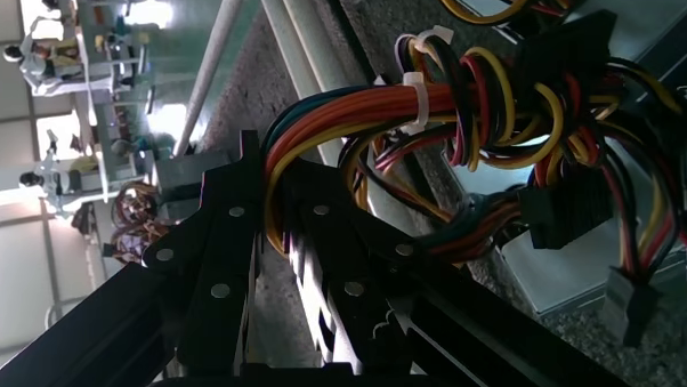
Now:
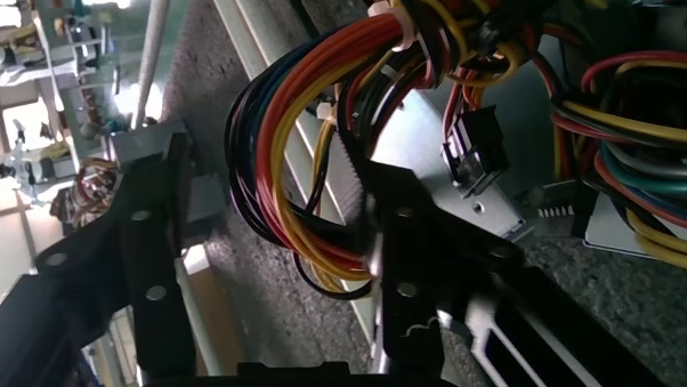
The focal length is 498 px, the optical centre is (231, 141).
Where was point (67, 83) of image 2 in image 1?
[102, 99]
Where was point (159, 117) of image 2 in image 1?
[200, 145]
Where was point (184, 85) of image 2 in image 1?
[231, 117]
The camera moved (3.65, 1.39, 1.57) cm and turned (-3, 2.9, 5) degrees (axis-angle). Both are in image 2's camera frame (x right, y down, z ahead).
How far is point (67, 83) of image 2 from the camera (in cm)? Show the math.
In image 1: (102, 99)
Lens distortion: small
Without the rotation = (102, 99) rotated by (3, -2.9, -5) degrees = (70, 85)
Disparity in x = 70 - 67 = 3 px, too small to triangulate
Estimated depth: about 689.1 cm
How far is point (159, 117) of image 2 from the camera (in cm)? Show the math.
In image 1: (200, 145)
Lens distortion: small
Without the rotation = (200, 145) rotated by (3, -2.9, -5) degrees = (174, 123)
Disparity in x = 174 - 159 = 15 px
Pixels from centre = 174 - 231 = -57 px
Depth = (focal length * move right - pixels from centre * move ahead) / disparity = (498 * 3.65 - (-57) * 1.57) / 15 = (1817.7 - (-89.49)) / 15 = 1907.19 / 15 = 127.1 cm
